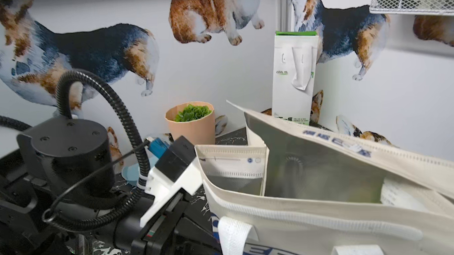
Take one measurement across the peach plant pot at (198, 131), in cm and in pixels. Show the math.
Actual size ≈ 12.0 cm
Opposite edges: (167, 123), (214, 122)
Size in pixels = sqrt((214 - 167)^2 + (123 - 122)^2) = 47 px
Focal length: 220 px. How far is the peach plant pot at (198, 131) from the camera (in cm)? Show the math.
Distance = focal length * actual size / size in pixels = 220 * 12.0 / 47 = 56.2 cm
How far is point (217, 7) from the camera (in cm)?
65.5
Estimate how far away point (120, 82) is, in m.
0.600
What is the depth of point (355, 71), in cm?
63.7
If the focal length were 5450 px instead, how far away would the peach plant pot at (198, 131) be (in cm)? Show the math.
Distance = focal length * actual size / size in pixels = 5450 * 12.0 / 47 = 1391.5 cm
